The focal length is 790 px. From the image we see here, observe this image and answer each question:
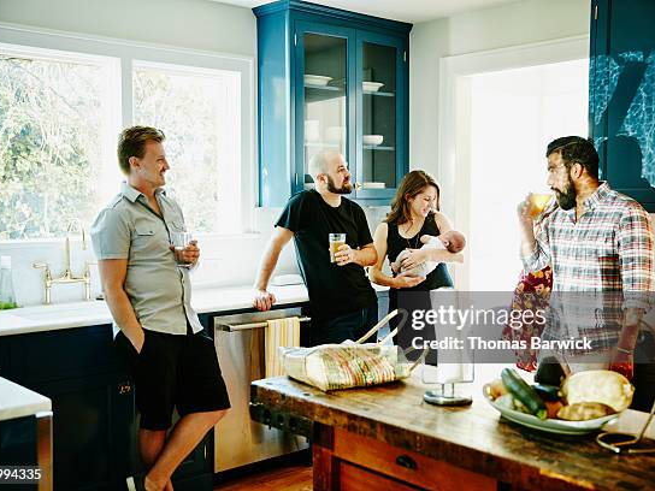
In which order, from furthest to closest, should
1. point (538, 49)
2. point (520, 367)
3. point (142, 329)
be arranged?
point (538, 49) > point (520, 367) > point (142, 329)

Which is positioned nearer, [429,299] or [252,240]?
[429,299]

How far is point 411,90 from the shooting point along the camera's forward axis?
5310 millimetres

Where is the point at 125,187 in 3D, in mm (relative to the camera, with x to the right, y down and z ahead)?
(-846, -245, 3309)

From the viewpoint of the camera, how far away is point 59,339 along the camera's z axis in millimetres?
3396

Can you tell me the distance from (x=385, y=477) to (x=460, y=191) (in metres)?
3.14

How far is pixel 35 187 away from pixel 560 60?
2966 millimetres

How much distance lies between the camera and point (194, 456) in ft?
12.8

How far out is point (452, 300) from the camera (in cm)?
231

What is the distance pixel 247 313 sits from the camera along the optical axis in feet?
13.2

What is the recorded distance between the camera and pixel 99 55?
4166 millimetres

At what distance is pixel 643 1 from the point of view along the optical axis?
12.2 feet

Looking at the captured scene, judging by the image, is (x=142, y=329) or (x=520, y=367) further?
(x=520, y=367)

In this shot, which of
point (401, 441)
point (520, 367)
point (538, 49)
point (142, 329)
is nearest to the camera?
point (401, 441)

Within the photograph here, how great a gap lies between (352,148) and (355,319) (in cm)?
127

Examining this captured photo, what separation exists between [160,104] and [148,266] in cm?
153

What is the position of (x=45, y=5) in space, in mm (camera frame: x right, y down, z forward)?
(-1418, -1207, 3966)

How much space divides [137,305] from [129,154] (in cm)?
64

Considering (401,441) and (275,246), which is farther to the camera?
(275,246)

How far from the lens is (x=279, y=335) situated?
4103 millimetres

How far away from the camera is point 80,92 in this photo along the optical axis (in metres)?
4.20

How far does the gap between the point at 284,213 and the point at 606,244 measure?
5.26ft

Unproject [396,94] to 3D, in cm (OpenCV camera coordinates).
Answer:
(46, -100, 521)
